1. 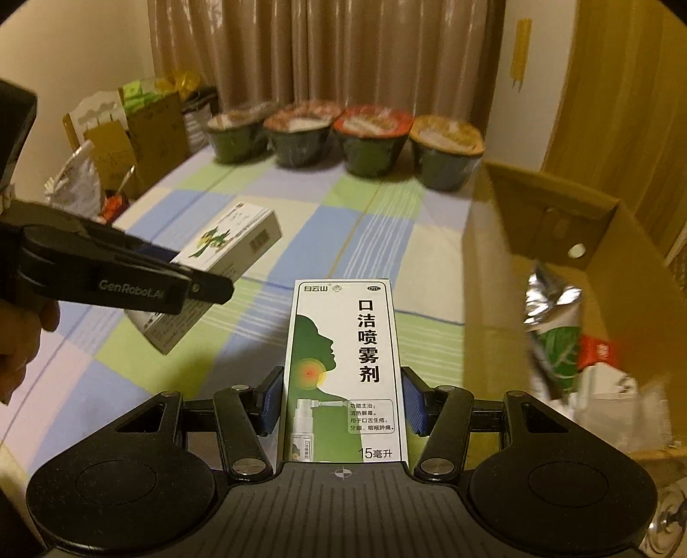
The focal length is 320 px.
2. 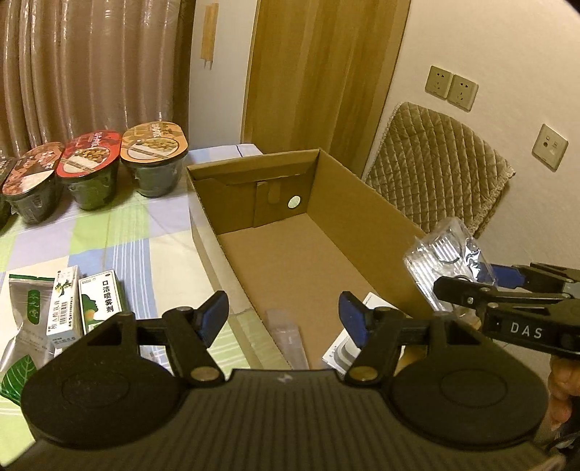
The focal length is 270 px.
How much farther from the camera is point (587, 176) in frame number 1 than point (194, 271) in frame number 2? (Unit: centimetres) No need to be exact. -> 17
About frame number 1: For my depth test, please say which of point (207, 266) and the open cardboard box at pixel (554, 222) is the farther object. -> open cardboard box at pixel (554, 222)
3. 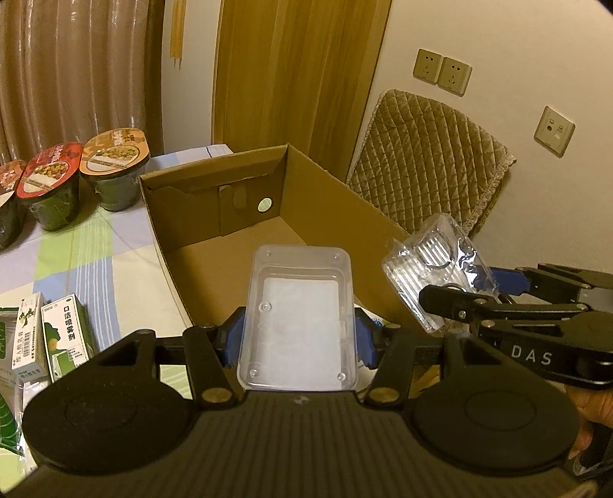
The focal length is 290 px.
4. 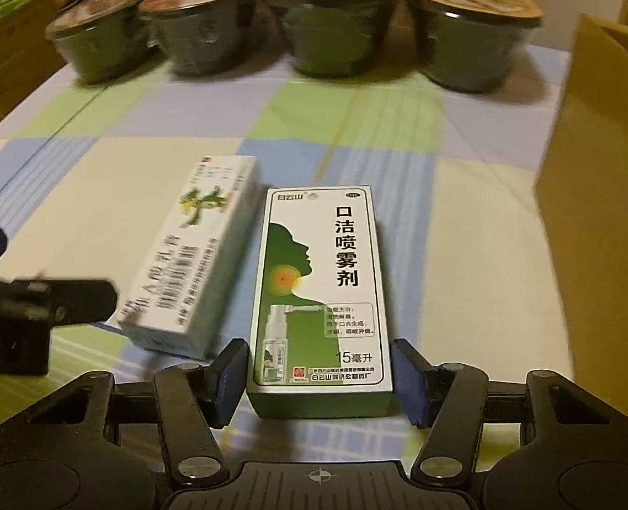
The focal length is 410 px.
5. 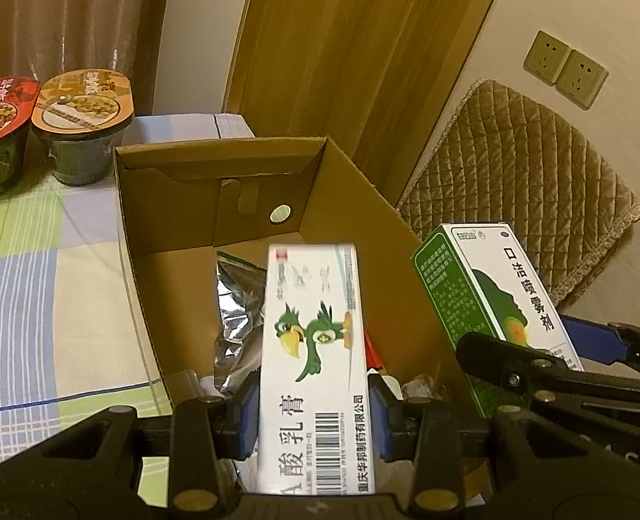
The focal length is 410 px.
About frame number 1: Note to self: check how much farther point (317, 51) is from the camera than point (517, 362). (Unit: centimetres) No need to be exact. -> 98
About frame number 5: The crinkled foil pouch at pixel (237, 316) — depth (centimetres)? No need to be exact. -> 34
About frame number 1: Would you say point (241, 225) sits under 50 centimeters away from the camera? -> yes
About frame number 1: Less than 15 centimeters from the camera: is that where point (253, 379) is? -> no
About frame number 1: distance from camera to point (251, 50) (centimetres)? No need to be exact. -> 117
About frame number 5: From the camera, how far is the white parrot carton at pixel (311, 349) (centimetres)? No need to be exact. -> 14
